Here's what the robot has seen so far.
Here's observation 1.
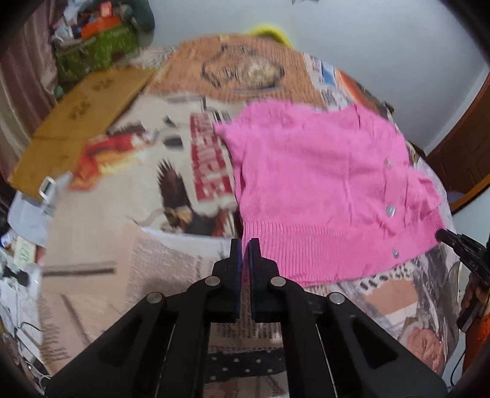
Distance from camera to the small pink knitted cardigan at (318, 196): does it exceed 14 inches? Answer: no
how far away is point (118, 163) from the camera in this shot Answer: I'd say 7.3 inches.
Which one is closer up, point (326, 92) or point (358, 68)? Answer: Point (326, 92), it seems.
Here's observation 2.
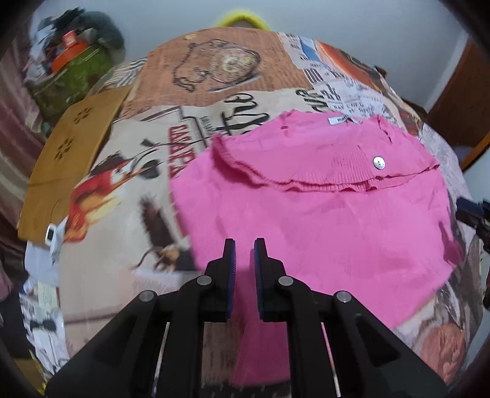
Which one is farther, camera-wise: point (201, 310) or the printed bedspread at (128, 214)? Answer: I'd go with the printed bedspread at (128, 214).
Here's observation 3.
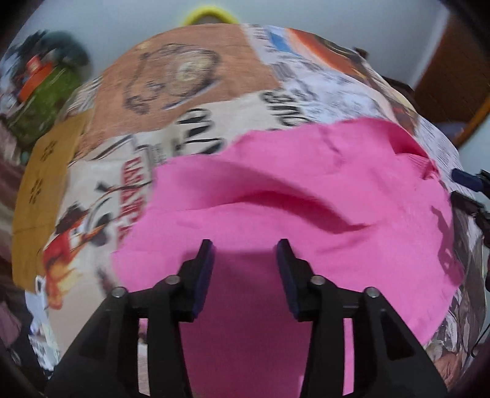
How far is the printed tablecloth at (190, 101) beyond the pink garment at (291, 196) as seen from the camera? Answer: The gap is 6.7 inches.
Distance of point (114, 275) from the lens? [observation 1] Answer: 5.4 inches.
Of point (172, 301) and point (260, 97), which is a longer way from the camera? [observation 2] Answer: Point (260, 97).
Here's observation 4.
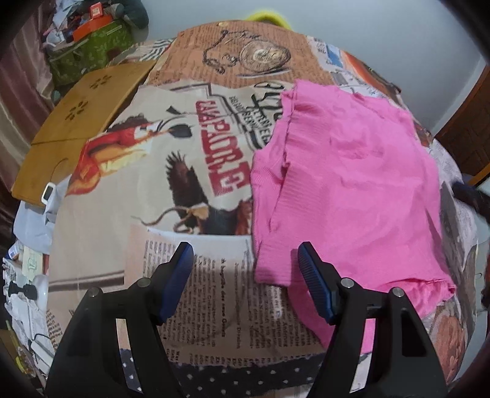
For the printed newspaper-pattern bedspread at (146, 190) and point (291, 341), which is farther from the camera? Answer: It would be the printed newspaper-pattern bedspread at (146, 190).
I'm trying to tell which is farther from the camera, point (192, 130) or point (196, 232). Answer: My answer is point (192, 130).
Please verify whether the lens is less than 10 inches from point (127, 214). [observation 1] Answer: yes
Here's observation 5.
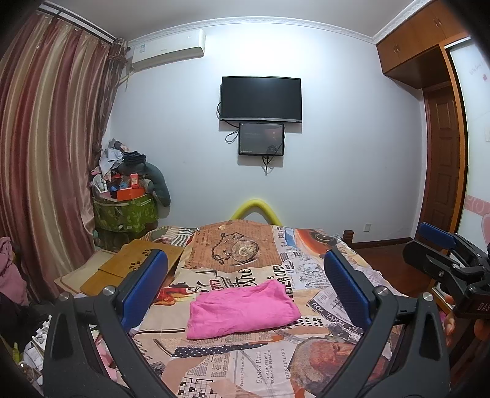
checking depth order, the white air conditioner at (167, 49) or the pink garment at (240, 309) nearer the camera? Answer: The pink garment, I think.
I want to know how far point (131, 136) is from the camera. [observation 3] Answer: Its depth is about 11.0 inches.
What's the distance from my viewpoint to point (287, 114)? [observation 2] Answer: Around 9.1 inches.
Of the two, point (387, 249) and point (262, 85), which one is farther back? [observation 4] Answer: Point (262, 85), by depth.
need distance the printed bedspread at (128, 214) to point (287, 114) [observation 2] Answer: That's roughly 9.1 inches.
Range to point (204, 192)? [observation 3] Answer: It's 5.8 inches away.
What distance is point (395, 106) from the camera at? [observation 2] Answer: Estimated at 10.2 inches.
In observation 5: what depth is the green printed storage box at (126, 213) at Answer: 54.5 inches.
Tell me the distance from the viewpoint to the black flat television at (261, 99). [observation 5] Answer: 59.4 inches or so.
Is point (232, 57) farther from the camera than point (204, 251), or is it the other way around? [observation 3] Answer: That would be point (232, 57).
